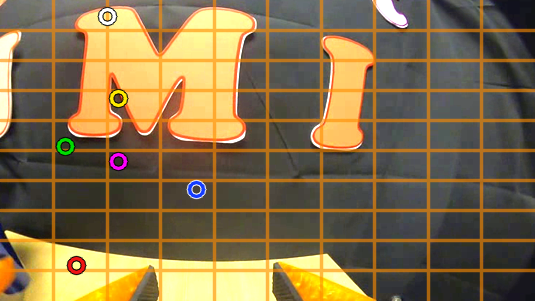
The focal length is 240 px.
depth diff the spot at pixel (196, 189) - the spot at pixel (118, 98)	11.4 centimeters
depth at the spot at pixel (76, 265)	40.3 centimeters
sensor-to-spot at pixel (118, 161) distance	41.9 centimeters
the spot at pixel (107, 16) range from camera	32.6 centimeters
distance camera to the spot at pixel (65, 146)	36.8 centimeters
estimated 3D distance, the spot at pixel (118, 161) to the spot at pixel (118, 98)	15.4 centimeters
